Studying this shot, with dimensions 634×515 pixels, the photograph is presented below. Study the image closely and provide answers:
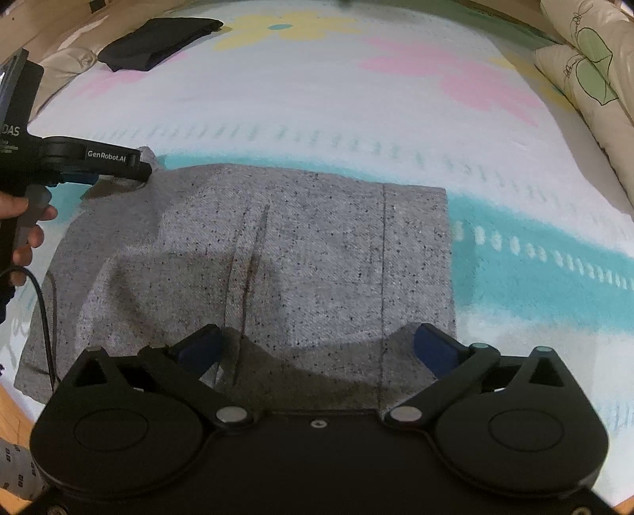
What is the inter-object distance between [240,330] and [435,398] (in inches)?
3.91

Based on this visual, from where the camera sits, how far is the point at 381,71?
13.36 inches

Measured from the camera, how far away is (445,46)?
1.372 ft

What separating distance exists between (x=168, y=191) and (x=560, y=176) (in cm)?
39.5

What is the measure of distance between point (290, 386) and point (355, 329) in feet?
0.133

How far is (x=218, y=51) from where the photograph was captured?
0.396 meters

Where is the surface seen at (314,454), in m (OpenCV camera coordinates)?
(-0.002, 0.035, 0.048)

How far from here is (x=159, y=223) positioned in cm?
16.2

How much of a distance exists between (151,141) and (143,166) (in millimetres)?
106

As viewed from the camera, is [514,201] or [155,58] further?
[155,58]

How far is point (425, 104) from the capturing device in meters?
0.301

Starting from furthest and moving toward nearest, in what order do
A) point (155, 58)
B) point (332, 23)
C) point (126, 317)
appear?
point (332, 23), point (155, 58), point (126, 317)

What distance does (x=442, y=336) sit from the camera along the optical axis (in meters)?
0.108

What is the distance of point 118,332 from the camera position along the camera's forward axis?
5.15 inches

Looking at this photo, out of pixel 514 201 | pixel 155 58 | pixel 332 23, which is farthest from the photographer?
pixel 332 23

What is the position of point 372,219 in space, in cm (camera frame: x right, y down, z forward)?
(2.7, -2.7, 16.3)

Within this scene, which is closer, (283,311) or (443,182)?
(283,311)

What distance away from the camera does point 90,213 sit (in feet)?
0.622

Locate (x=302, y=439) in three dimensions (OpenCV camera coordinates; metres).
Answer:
(-0.004, 0.034, 0.052)

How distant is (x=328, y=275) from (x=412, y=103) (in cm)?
26.8

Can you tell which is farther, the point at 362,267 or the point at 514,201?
the point at 514,201

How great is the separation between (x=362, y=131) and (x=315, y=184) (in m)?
0.137

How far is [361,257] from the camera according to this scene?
0.153 m
